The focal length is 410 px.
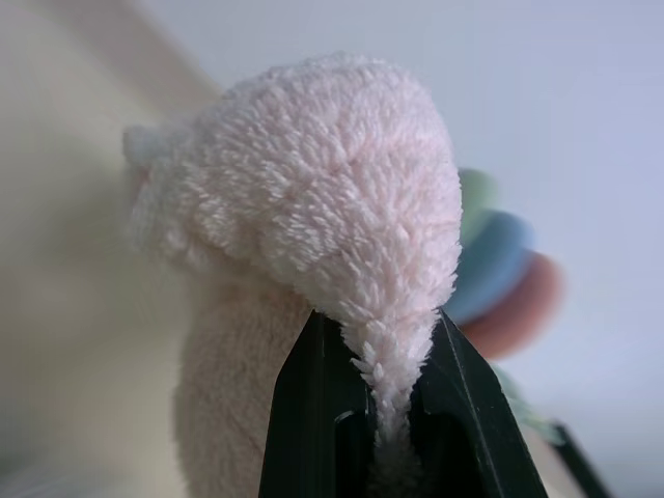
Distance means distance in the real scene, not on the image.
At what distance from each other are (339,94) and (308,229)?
0.027 m

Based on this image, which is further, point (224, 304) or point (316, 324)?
point (224, 304)

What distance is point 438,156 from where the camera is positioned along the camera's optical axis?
7.7 centimetres

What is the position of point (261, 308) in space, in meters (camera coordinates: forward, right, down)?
(0.091, -0.015, 0.013)

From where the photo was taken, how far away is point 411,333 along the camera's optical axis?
0.208 ft

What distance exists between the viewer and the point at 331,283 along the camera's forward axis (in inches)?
2.60

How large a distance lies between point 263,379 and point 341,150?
0.050m

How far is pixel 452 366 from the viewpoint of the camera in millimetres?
63

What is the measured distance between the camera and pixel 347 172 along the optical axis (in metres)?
0.071

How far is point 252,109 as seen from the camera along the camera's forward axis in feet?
0.250

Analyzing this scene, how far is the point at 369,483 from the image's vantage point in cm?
6.1

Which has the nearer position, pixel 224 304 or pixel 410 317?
pixel 410 317

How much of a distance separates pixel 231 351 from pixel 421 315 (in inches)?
1.91

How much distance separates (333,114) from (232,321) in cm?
5.2

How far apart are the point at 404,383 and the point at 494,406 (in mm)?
14

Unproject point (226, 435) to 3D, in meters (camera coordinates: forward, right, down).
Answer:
(0.088, -0.023, 0.040)

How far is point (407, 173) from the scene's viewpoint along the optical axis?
0.072 metres

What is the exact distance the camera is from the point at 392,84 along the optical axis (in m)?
0.079

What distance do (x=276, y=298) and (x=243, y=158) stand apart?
0.031 meters

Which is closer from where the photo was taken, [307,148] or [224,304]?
[307,148]

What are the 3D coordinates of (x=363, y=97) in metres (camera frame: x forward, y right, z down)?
(0.075, 0.006, -0.028)
